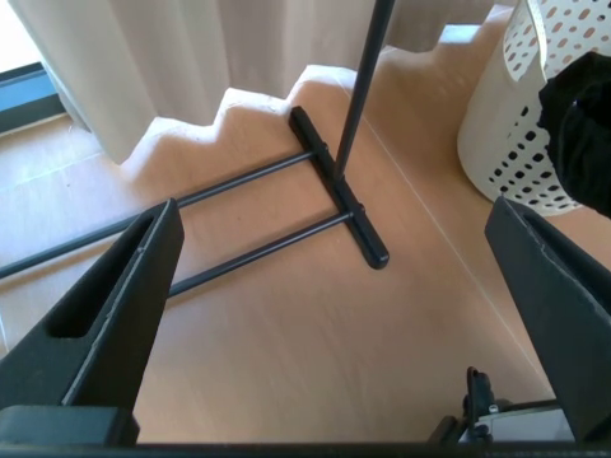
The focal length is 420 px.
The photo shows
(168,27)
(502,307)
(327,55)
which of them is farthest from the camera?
(327,55)

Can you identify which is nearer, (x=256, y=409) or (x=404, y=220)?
(x=256, y=409)

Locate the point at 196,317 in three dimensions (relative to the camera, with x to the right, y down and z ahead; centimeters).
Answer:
(-20.4, 16.6, 77.9)

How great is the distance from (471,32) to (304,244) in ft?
2.605

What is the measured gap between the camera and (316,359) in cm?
76.1

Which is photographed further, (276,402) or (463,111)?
(463,111)

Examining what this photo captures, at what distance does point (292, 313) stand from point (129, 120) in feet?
1.626

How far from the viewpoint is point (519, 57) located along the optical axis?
66.0 cm

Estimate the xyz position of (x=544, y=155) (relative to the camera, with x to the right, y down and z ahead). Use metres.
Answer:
(0.413, -0.127, 0.714)

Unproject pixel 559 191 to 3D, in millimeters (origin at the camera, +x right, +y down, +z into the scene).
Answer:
(479, -71, 778)

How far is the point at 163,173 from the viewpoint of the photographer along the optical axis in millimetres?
903

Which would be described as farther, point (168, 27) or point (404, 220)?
point (404, 220)

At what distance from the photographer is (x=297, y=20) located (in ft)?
2.668

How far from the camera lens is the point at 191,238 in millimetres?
836

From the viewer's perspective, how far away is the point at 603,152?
23.26 inches

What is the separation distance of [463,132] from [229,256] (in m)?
0.579

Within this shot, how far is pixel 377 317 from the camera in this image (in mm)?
801

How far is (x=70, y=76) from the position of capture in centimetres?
64.0

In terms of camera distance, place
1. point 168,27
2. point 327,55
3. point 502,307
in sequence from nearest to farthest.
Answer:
point 168,27 < point 502,307 < point 327,55

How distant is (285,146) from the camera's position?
0.953 m

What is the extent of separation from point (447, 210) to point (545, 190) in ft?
0.635

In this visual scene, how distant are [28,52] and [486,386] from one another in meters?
1.070

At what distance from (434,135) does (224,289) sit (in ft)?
1.989
